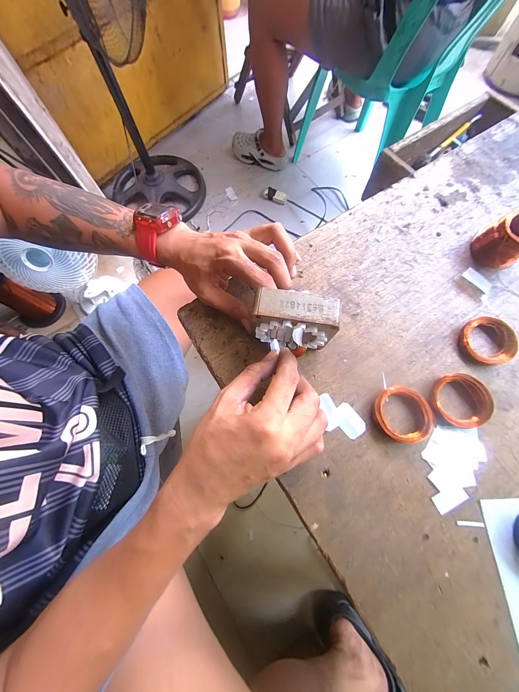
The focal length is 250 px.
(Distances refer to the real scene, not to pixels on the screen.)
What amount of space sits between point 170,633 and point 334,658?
388 millimetres

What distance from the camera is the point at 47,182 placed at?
10.70 inches

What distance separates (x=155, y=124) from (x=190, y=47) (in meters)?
0.34

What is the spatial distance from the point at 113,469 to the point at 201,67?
175.9cm

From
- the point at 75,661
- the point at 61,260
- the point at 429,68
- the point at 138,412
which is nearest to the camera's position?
the point at 75,661

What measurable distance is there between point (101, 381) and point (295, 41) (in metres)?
1.10

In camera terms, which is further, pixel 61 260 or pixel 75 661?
pixel 61 260

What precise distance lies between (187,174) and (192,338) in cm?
131.9

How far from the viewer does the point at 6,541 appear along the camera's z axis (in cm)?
19.6

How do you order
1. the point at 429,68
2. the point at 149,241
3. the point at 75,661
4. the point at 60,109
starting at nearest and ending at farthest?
1. the point at 75,661
2. the point at 149,241
3. the point at 429,68
4. the point at 60,109

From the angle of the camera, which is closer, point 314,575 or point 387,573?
point 387,573

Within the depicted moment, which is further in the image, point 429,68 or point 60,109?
point 60,109

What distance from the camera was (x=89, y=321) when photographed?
41.9cm

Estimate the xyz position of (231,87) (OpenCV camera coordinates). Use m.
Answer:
(-0.154, -1.439, 1.364)

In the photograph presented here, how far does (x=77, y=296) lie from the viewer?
83.3 cm

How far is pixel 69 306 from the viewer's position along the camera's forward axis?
0.85 meters

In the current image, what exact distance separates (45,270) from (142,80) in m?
1.07

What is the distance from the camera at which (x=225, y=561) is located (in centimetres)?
61.6

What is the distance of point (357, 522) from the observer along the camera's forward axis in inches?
8.73

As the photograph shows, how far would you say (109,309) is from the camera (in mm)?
421

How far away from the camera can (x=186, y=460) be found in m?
0.19

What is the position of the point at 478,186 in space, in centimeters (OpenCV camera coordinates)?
(29.1, -21.2, 32.6)

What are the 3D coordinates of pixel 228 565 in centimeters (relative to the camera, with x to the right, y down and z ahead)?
(-7.7, 54.9, 61.3)
